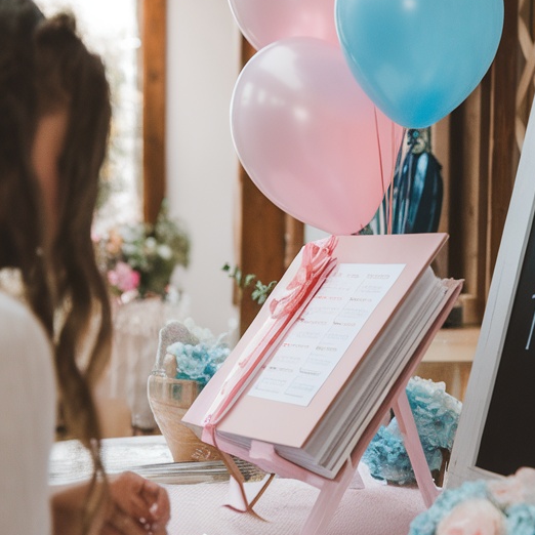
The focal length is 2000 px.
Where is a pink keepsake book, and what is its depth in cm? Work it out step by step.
Pixel: (324, 348)
Endpoints: (230, 453), (438, 233)
Size in pixels = sqrt((438 - 230)**2 + (453 - 233)**2) = 303 px
Physical size ~ 35.8 cm
Depth = focal length * physical size / size in pixels = 2000 * 35.8 / 303 = 236.3 cm
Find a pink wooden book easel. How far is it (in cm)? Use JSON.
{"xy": [357, 453], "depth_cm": 233.1}
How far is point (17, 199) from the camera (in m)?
1.804
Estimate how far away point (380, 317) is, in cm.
231.2
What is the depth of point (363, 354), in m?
2.289
